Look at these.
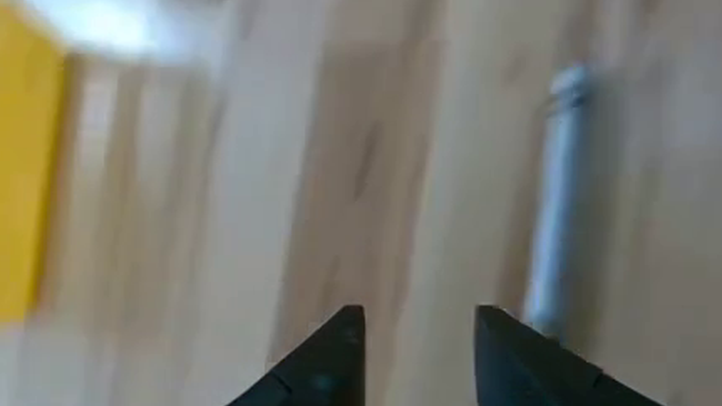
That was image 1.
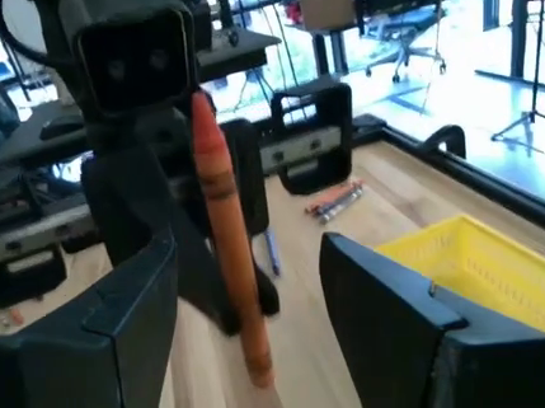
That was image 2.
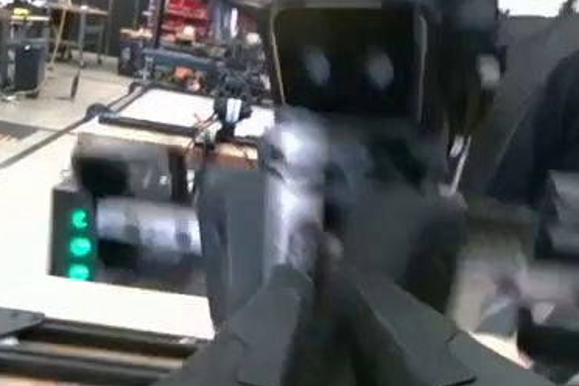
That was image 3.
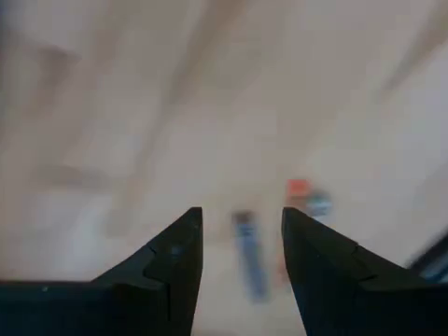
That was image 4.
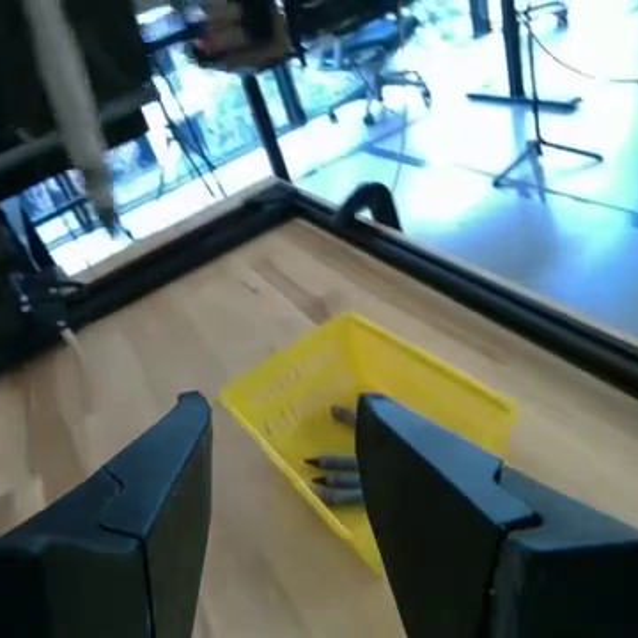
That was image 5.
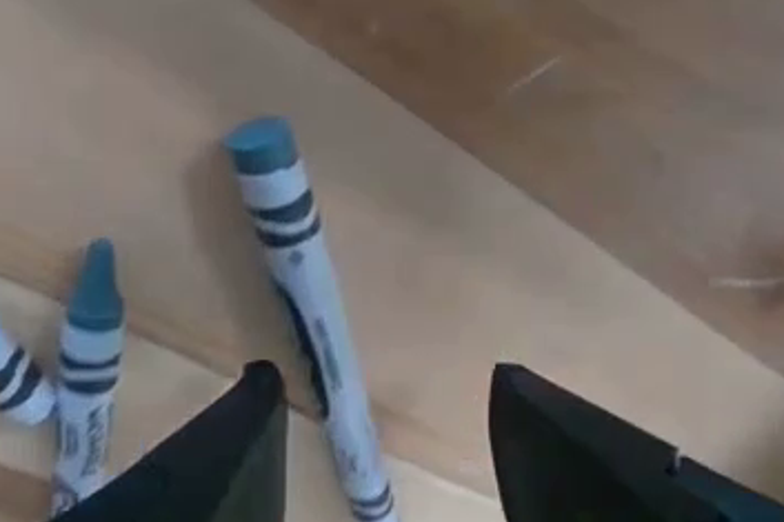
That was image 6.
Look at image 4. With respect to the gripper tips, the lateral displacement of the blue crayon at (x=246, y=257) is 10 millimetres to the right.
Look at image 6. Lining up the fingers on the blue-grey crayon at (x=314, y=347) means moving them 13 millimetres to the left and 4 millimetres up.
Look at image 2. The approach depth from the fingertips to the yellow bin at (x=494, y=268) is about 217 millimetres.
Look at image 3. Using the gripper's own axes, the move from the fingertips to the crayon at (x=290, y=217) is 9 millimetres to the left, 7 millimetres up and 28 millimetres forward.
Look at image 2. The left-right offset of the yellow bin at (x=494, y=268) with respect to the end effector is 237 millimetres to the right.
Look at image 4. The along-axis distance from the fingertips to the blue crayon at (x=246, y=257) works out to 88 millimetres.
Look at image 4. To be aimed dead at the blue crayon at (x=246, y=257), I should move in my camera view down.
